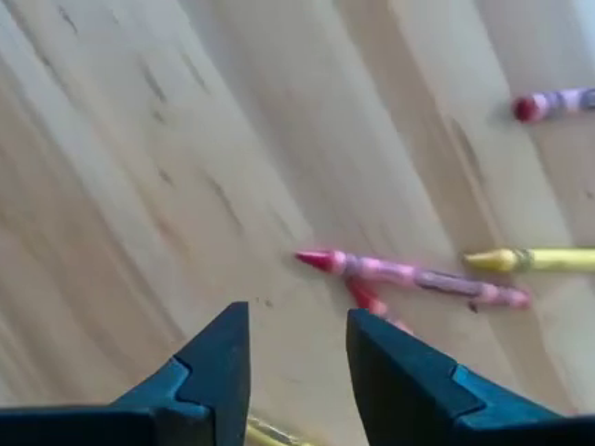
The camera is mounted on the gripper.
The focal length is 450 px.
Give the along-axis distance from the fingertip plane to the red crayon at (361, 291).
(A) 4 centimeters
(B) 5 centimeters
B
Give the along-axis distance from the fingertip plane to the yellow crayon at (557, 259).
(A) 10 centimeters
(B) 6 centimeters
B
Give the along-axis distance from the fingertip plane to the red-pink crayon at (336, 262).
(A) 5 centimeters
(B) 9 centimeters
A
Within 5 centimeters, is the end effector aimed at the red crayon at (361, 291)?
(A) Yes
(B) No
A
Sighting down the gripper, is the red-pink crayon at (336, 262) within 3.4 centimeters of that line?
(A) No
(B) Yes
B
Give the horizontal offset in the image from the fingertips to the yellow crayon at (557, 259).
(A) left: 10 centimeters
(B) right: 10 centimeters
B
